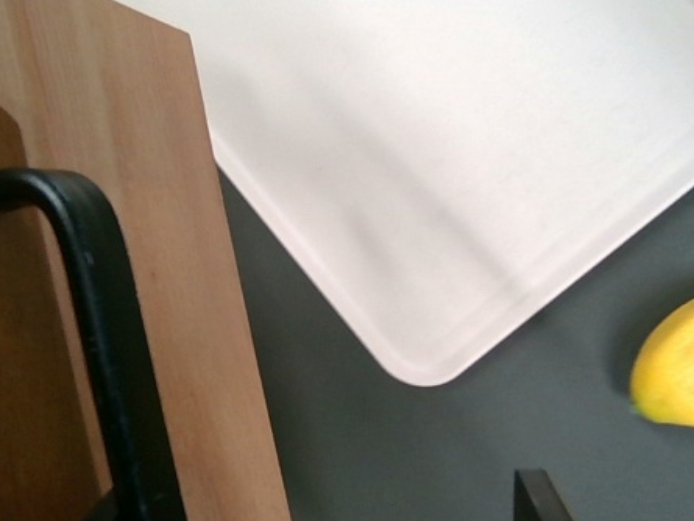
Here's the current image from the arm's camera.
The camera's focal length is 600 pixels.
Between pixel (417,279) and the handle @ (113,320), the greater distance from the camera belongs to pixel (417,279).
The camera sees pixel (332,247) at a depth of 0.389 m.
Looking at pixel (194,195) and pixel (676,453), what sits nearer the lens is pixel (194,195).
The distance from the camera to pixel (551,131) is 0.333 m.
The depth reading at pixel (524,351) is 0.352 m.
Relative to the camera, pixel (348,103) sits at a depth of 0.375 m.
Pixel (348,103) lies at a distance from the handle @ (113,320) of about 0.284 m.
